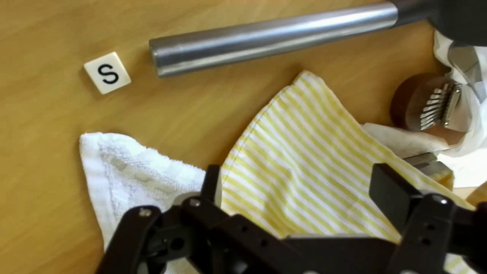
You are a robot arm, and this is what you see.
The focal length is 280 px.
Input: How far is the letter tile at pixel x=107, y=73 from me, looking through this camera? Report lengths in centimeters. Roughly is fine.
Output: 16 centimeters or so.
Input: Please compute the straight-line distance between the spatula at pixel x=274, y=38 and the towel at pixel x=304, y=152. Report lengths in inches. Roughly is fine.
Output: About 4 inches apart.
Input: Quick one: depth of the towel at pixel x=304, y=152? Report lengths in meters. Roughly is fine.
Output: About 0.22 meters.
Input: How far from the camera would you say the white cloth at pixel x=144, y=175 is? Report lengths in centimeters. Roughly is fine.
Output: That's 18 centimeters.
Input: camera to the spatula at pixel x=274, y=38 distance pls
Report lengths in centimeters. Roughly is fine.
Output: The spatula at pixel x=274, y=38 sits about 16 centimeters away.
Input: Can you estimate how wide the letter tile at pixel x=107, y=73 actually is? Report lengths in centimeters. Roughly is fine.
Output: Something like 2 centimeters.
